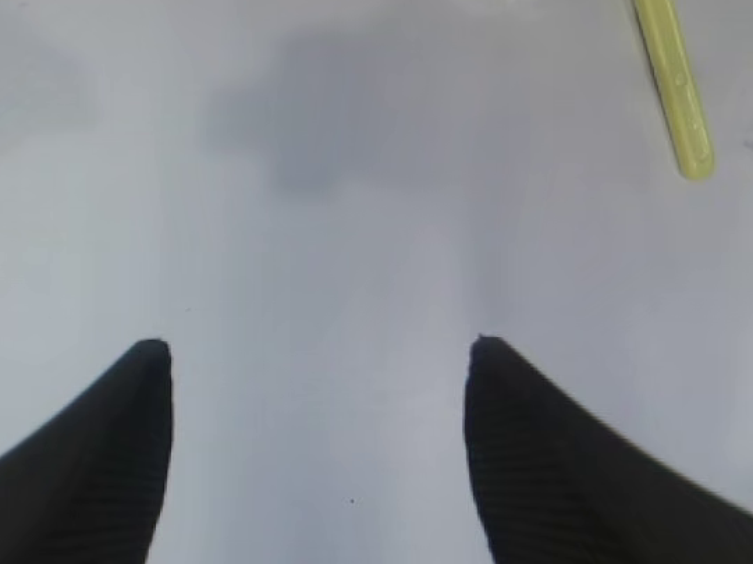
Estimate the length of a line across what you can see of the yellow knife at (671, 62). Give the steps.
Physical size: about 1.5 cm
Opposite edges: (652, 68), (688, 58)
Size in the image = sqrt((688 - 652)^2 + (68 - 58)^2) = 37 px
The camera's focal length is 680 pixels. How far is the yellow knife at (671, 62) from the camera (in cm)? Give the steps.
Depth = focal length * physical size / size in the image = 680 * 1.5 / 37 = 27.6 cm
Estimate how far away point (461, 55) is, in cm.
27.5
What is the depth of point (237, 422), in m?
0.259
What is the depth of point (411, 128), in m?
0.271
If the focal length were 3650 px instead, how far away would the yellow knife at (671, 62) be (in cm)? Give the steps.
Depth = focal length * physical size / size in the image = 3650 * 1.5 / 37 = 148.0 cm
